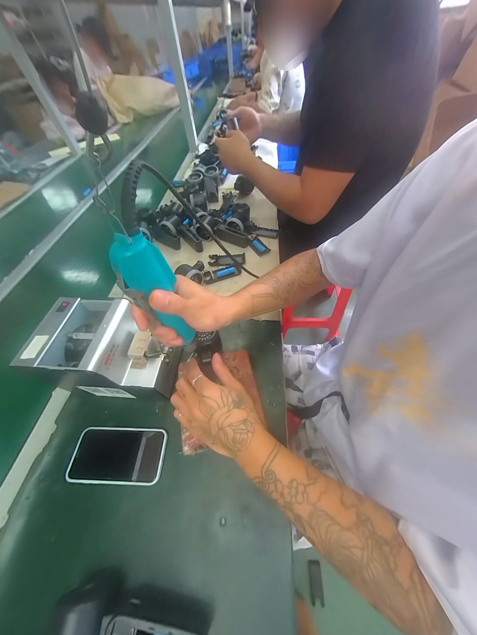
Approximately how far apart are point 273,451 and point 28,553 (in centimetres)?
35.6

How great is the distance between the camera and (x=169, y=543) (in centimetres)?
27.4

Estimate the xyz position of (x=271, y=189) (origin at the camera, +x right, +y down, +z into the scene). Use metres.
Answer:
(0.094, -0.370, 0.586)

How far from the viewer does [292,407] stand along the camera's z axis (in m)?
0.571

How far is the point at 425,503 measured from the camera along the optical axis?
206mm

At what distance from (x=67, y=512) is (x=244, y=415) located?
300 mm

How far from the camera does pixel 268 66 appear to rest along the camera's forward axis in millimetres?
1173

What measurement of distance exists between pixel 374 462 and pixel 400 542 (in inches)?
2.83

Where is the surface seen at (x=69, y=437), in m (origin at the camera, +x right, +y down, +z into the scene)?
(-0.290, 0.207, 0.349)

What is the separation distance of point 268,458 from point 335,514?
0.086 meters

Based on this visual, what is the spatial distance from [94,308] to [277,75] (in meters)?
1.725

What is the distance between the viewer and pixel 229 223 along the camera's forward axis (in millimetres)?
605

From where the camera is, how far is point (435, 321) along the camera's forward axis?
209 mm

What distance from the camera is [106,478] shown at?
31.1cm

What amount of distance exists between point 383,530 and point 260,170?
754 millimetres

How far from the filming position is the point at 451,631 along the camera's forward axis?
0.172 meters

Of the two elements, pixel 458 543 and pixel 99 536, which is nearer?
pixel 458 543

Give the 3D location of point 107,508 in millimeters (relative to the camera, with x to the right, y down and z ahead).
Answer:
(-191, 278, 297)

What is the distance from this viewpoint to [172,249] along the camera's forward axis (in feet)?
2.100

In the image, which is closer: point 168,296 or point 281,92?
point 168,296

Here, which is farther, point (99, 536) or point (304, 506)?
point (99, 536)

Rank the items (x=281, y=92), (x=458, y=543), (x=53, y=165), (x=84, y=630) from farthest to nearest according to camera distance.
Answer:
(x=281, y=92)
(x=53, y=165)
(x=84, y=630)
(x=458, y=543)

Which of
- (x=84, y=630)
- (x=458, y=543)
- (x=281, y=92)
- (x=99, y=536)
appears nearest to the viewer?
(x=458, y=543)
